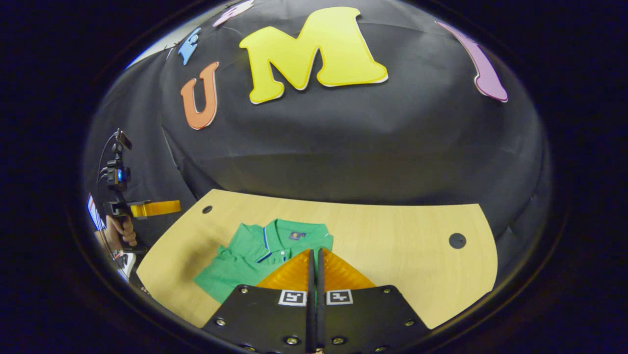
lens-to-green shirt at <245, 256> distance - 32cm.
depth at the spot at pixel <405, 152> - 31cm.
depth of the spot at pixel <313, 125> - 35cm.
